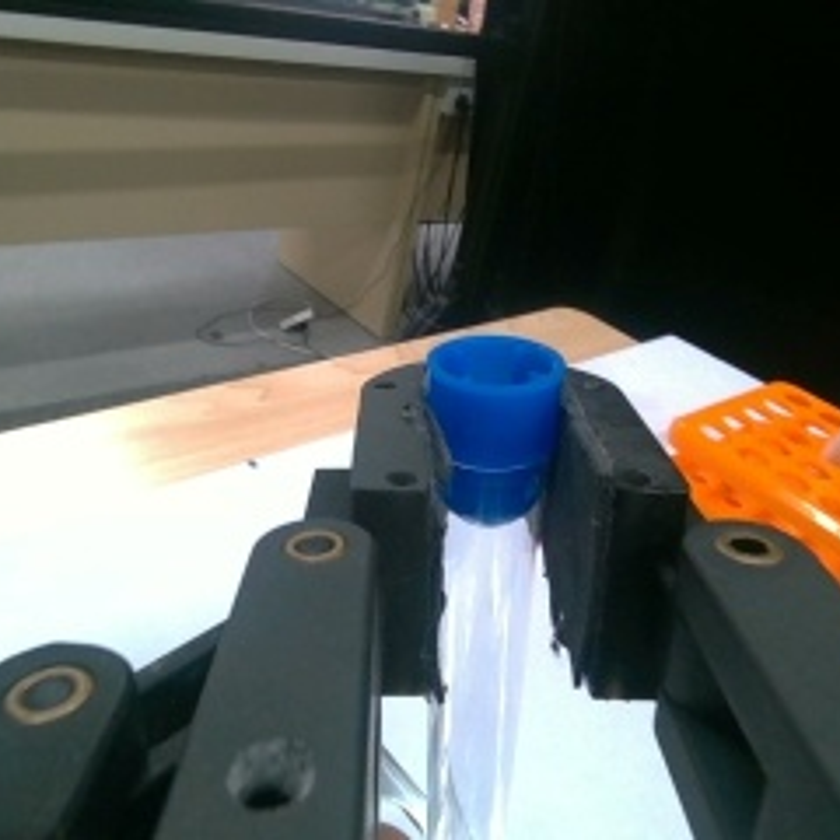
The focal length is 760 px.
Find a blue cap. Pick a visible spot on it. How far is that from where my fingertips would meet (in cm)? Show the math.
Where the fingertips would meet: at (473, 433), depth ~ 11.2 cm
Blue cap: at (491, 488), depth ~ 10.0 cm
Ahead = object depth - fingertip depth = 10.0 - 11.2 = -1.2 cm
Right of the fingertips ~ 0.2 cm
Down from the fingertips ~ 0.7 cm
Distance = sqrt(ahead**2 + right**2 + down**2) = sqrt((-1.2)**2 + 0.2**2 + 0.7**2) = 1.4 cm
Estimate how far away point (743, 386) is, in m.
0.56
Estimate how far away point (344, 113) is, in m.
1.61
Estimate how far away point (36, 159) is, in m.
1.32
